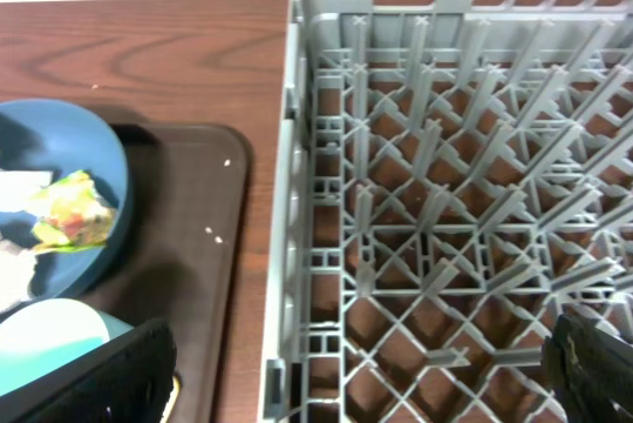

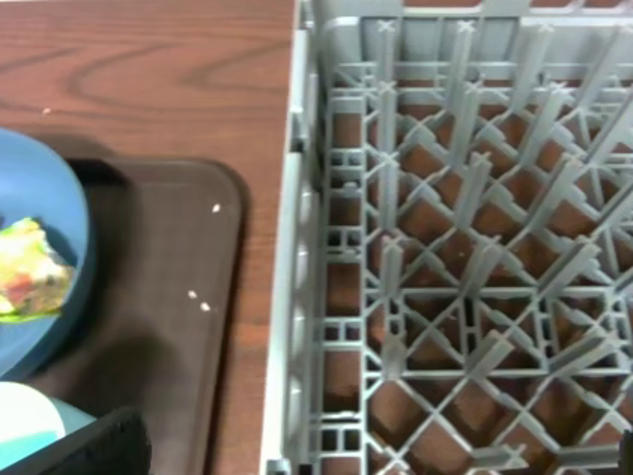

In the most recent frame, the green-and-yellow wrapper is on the left.
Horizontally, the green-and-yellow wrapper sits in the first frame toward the left.
